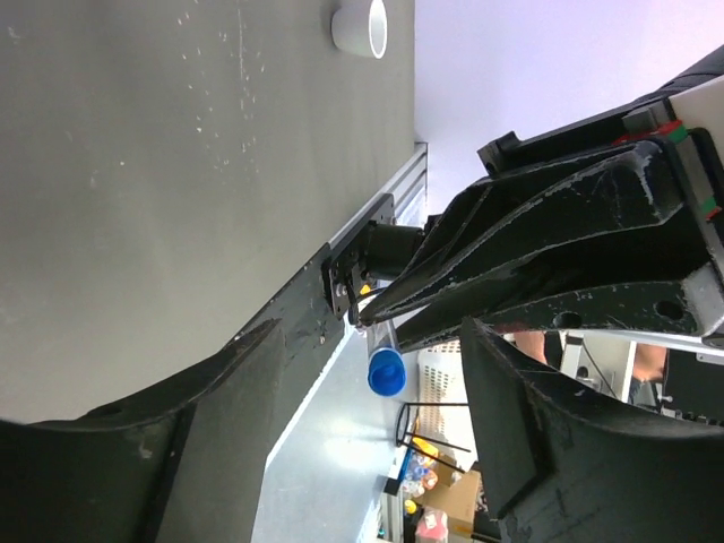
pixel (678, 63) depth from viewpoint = 55.7 centimeters
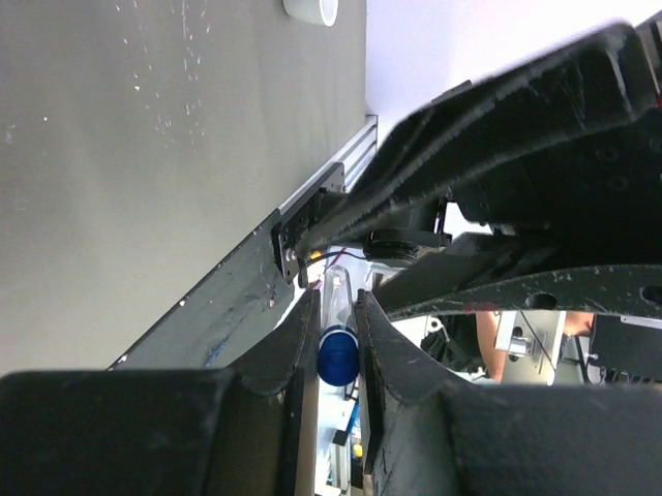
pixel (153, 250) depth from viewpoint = 24.0 centimeters
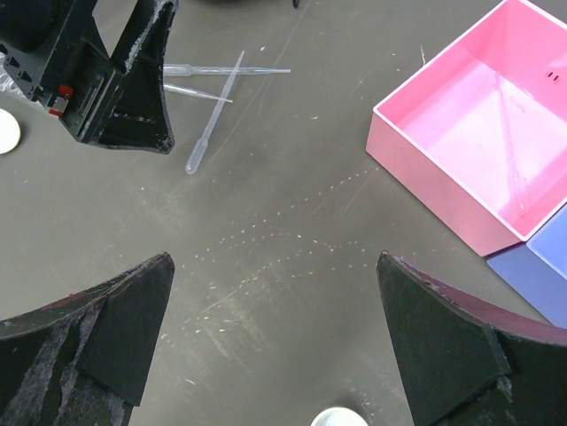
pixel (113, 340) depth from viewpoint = 9.7 centimeters
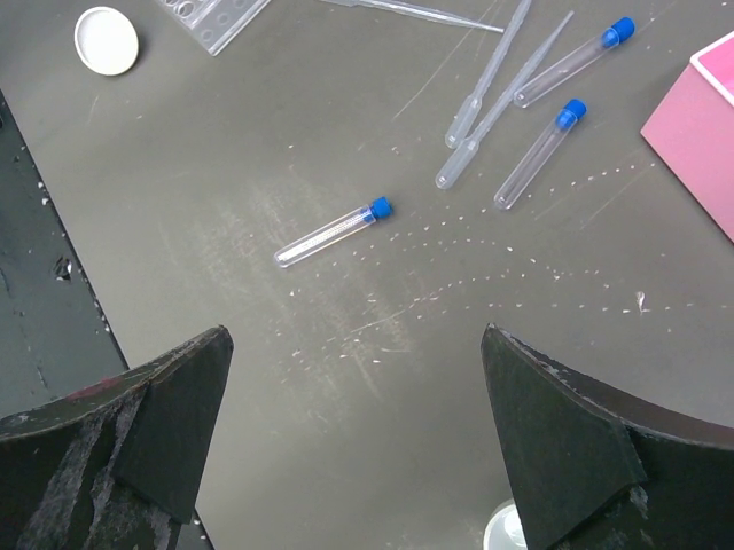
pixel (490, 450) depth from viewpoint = 26.8 centimeters
